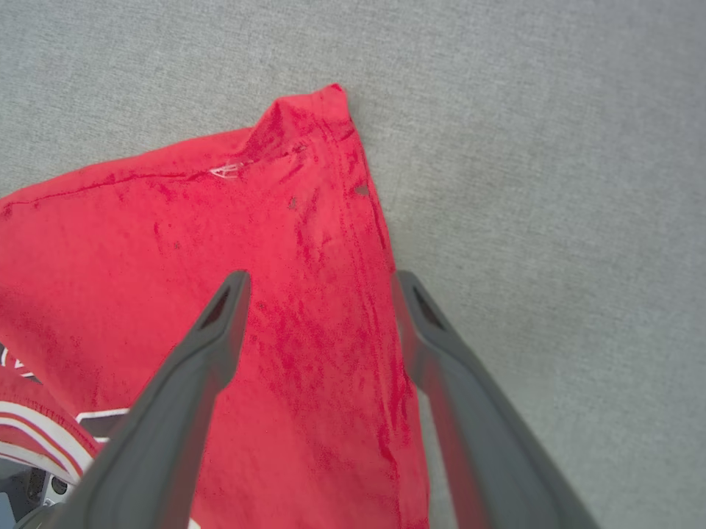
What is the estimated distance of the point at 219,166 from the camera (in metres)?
0.19

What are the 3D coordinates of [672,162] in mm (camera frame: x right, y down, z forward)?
(180, -58, 213)

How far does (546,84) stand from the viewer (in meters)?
0.21

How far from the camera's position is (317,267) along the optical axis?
0.20m

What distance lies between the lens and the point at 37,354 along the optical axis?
19.1 cm

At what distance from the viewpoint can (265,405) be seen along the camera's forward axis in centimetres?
20.4

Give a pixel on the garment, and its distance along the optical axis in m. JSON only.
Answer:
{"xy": [141, 250], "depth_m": 0.197}

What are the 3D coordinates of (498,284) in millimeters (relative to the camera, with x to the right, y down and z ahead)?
(81, 11, 210)

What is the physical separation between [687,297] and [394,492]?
202 mm

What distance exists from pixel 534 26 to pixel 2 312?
0.35 metres

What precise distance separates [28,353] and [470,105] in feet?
0.96

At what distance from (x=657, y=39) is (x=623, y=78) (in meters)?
0.03

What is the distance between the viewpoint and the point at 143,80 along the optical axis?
198 mm

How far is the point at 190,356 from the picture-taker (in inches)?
2.90

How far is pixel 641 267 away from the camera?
0.701 ft
